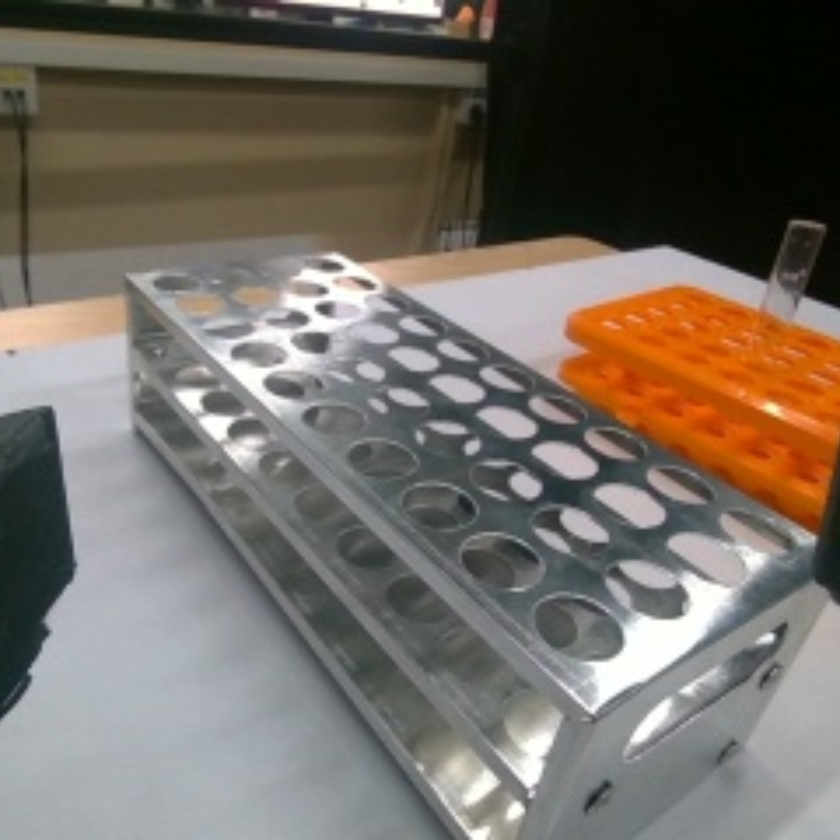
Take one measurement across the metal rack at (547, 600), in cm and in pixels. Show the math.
Actual size ~ 25.4 cm
Edges: (134, 388), (736, 746)
Size in the image = sqrt((736 - 134)**2 + (746 - 388)**2) = 700 px
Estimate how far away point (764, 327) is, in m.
0.36
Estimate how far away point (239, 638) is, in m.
0.24
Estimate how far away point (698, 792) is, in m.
0.21
